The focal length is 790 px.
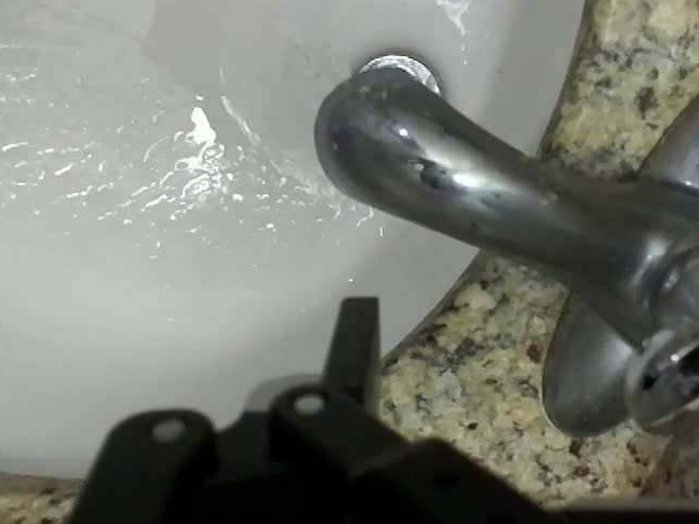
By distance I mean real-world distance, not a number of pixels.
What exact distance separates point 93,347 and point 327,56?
5.90 inches

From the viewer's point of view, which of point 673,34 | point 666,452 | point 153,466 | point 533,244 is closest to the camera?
point 153,466

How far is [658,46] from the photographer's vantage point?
0.265m

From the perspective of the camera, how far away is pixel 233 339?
1.090ft

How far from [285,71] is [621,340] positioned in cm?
15.8

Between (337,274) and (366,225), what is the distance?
0.078 feet

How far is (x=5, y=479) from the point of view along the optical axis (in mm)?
342

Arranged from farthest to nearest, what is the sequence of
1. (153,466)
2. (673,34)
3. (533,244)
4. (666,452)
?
(666,452), (673,34), (533,244), (153,466)

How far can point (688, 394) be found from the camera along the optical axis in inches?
6.04

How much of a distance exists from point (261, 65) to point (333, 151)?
97mm

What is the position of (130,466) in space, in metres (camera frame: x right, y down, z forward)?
(-0.027, 0.026, 0.106)

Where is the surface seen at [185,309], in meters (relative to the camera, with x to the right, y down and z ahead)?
(-0.065, 0.019, 0.330)

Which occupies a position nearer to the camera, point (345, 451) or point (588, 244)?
point (345, 451)

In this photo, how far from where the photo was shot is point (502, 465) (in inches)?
12.36

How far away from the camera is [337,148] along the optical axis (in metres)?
0.217

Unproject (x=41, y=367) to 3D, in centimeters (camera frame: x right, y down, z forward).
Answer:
(-12.1, 4.2, 33.7)

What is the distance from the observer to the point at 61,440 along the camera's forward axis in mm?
342

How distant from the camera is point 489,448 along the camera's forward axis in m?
0.313

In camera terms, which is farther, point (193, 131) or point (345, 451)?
point (193, 131)

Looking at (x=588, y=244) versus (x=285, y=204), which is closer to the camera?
(x=588, y=244)

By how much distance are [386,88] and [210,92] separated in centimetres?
11.2

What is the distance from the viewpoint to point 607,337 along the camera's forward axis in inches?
10.98

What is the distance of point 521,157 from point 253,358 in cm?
16.3
